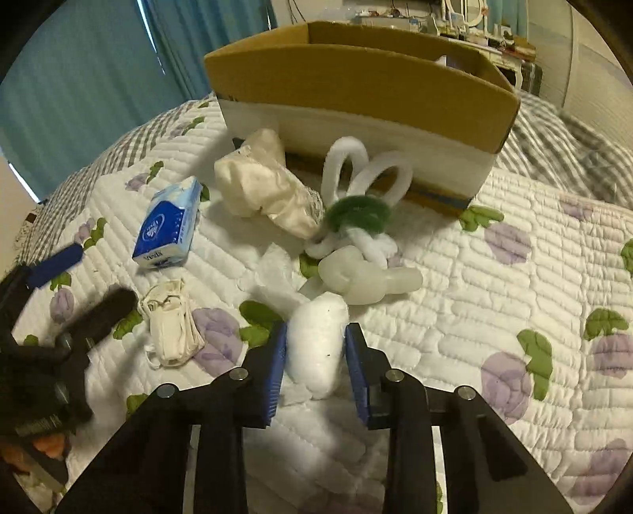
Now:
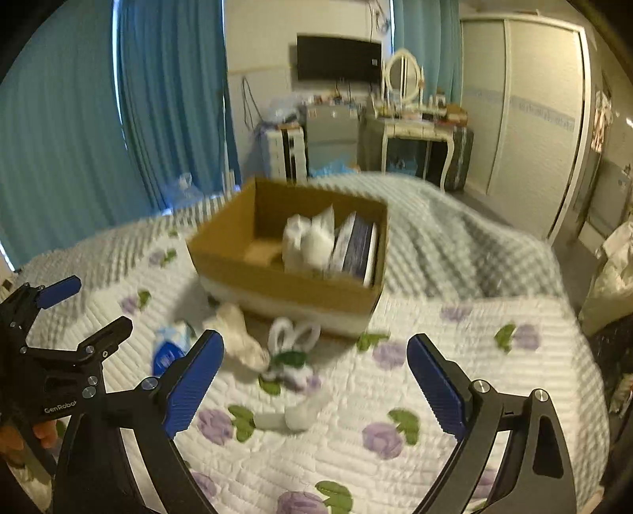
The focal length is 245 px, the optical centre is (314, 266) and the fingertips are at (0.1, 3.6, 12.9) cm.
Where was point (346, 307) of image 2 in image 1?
[460, 133]
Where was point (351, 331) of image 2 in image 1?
[458, 188]
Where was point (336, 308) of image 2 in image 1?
[441, 132]
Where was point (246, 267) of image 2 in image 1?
[293, 52]
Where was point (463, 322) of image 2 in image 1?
[586, 223]
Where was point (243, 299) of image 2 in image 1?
[285, 125]
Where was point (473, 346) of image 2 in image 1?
[600, 258]
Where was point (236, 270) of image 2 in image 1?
[276, 64]
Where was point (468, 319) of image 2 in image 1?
[590, 221]
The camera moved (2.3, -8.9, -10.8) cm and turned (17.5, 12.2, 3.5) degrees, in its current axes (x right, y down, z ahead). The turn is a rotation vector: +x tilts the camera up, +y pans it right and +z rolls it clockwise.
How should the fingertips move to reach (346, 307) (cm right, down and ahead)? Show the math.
In image 1: (460, 133)
Lens distortion: too large to triangulate
Depth ≈ 24.5 cm
Right of the camera = (x - centre x) * depth / focal length = (346 - 314) * 24.5 / 245 = 3.2 cm
Down from the camera = (y - centre y) * depth / focal length = (307 - 266) * 24.5 / 245 = 4.1 cm
From the fingertips = (right, down, depth) - fingertips = (3.2, 4.1, 24.5) - (0.1, 3.6, 12.9) = (3.1, 0.5, 11.6) cm
If I closed now, would that point be between the fingertips? no
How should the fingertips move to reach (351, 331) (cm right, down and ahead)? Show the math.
In image 1: (458, 188)
Lens distortion: too large to triangulate
Depth ≈ 27.8 cm
Right of the camera ≈ 4.2 cm
Down from the camera ≈ 7.7 cm
From the fingertips = (right, down, depth) - fingertips = (4.2, 7.7, 27.8) - (0.1, 3.6, 12.9) = (4.1, 4.1, 14.9) cm
If I closed now, would that point be between the fingertips? no
